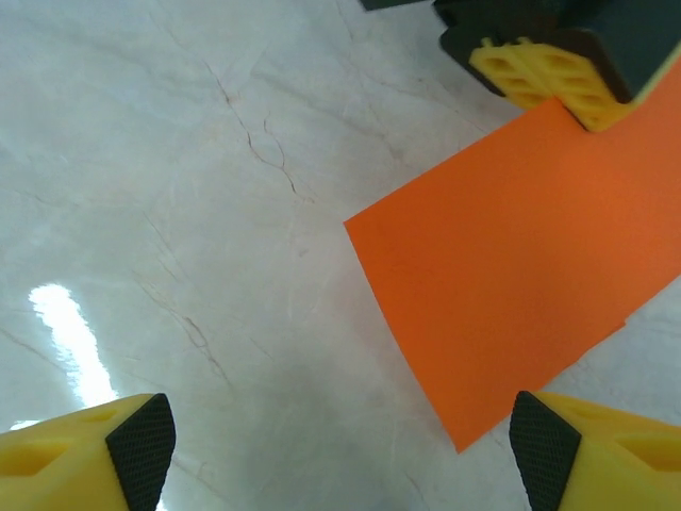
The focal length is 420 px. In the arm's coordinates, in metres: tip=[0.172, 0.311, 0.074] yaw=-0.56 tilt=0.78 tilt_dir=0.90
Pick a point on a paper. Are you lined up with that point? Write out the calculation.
Paper: at (511, 277)
Spot straight below the gripper: (323, 406)
Offset right in the picture ≈ 0.061 m
Offset up in the picture ≈ 0.042 m
Picture right, in the arm's axes = (cos(yaw), sin(yaw)) = (cos(-0.56), sin(-0.56)) = (0.847, -0.531)
Picture up, in the arm's axes = (-sin(yaw), cos(yaw)) = (0.531, 0.847)
Move = offset right × picture right + offset up × picture up = 0.061 × (0.847, -0.531) + 0.042 × (0.531, 0.847) = (0.074, 0.003) m
New position = tip + move = (0.172, 0.311) + (0.074, 0.003) = (0.246, 0.314) m
Distance to move = √(0.074² + 0.003²) = 0.074 m
Lined up (within 0.02 m)? 0.074 ≥ 0.02, so no
